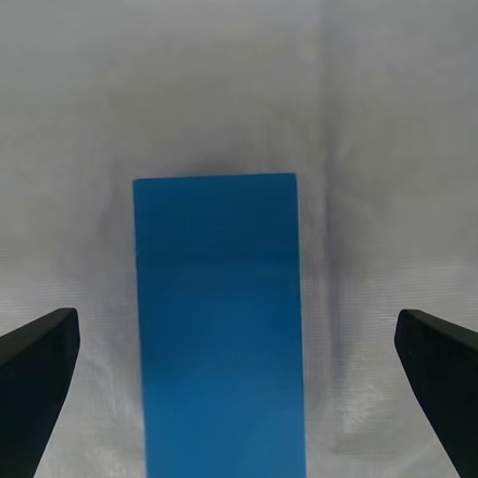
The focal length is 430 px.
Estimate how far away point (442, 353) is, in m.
0.088
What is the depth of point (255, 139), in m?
0.136
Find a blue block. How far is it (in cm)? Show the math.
Position in the image: (215, 237)
Endpoints: (140, 339), (301, 333)
Span in pixels = sqrt((301 - 140)**2 + (339 - 333)**2) = 161 px
Real span ~ 3.9 cm
Distance from the camera = focal length * real span / span in pixels = 430 * 3.9 / 161 = 10.4 cm
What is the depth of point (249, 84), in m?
0.136
